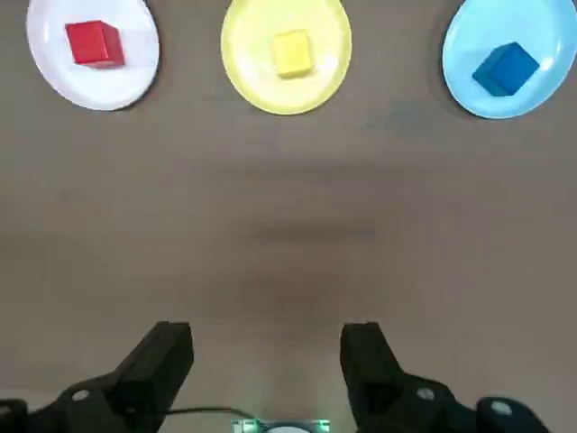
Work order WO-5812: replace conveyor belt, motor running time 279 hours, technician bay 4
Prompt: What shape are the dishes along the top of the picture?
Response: Round

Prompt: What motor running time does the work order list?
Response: 279 hours

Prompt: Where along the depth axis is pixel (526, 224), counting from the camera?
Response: approximately 57.7 centimetres

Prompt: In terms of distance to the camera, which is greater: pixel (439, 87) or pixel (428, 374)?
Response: pixel (428, 374)

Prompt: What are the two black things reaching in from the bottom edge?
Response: Gripper fingers

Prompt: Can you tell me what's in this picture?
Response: Three plates, one white, one yellow and one blue, each hold a colored block on a brownish surface, with two black gripper fingers at the bottom.

